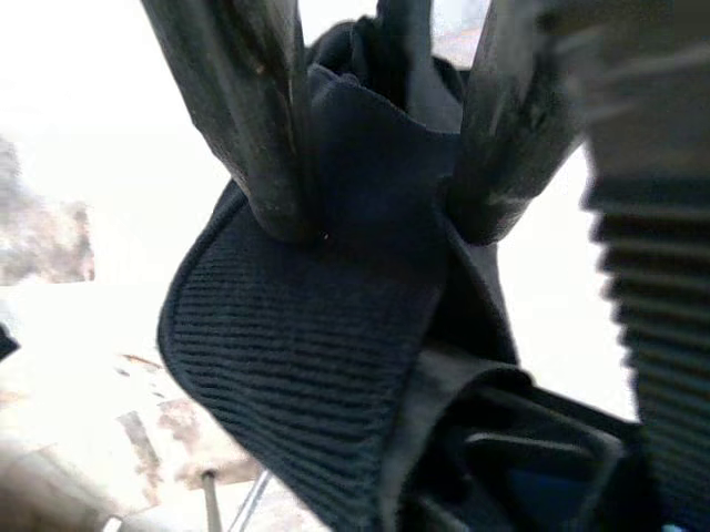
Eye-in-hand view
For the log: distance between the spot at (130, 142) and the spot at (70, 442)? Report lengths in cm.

77.7 cm

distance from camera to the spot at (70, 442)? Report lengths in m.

1.073 m

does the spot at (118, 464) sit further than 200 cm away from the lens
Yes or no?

no

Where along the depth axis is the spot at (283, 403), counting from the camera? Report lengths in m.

0.071 m

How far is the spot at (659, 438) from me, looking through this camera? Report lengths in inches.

2.4 in

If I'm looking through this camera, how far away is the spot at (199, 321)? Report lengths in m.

0.091 m

